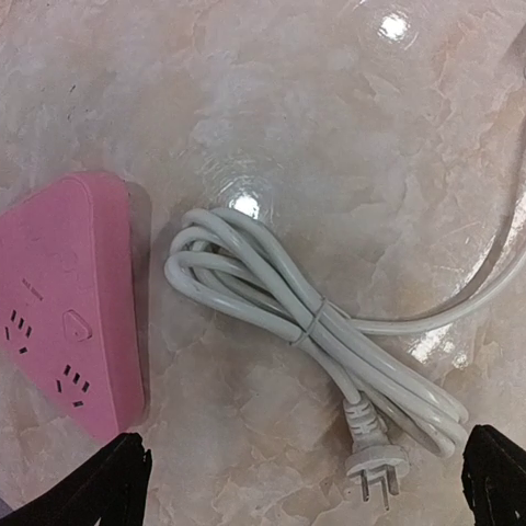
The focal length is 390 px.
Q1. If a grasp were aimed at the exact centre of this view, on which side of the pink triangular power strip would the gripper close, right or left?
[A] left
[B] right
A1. B

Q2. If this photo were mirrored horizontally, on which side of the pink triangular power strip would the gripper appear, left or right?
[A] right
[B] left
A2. B

